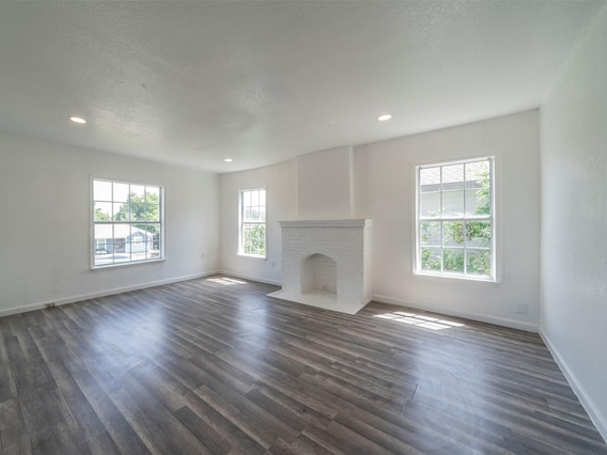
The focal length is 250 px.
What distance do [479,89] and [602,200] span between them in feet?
4.73

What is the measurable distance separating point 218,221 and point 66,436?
17.0ft

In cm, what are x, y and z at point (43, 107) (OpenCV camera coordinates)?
(-285, -131, 259)

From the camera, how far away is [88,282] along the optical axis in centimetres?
418

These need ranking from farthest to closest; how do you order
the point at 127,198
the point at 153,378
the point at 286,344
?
the point at 127,198, the point at 286,344, the point at 153,378

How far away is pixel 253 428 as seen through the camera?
1.60m

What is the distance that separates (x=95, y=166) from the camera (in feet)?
13.8

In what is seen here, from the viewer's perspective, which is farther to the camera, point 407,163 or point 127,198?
point 127,198

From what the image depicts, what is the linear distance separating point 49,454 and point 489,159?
488 centimetres

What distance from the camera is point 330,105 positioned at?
2702 millimetres

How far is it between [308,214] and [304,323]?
205cm

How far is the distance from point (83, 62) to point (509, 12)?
9.89 ft

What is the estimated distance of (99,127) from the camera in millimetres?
3183

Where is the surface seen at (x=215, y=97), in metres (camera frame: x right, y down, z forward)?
(-0.90, -1.32, 2.47)

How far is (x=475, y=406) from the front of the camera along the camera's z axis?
1835mm

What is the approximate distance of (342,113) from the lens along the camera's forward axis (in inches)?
115

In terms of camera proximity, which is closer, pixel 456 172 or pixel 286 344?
pixel 286 344

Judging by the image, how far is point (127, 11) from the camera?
1.44 m

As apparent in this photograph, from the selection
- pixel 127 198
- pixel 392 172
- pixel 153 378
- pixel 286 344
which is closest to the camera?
pixel 153 378

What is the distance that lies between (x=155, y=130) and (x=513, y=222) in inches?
188

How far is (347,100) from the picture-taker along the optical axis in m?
2.62

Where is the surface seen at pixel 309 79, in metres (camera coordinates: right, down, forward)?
(0.05, -1.32, 2.20)

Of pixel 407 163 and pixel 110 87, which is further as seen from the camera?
pixel 407 163
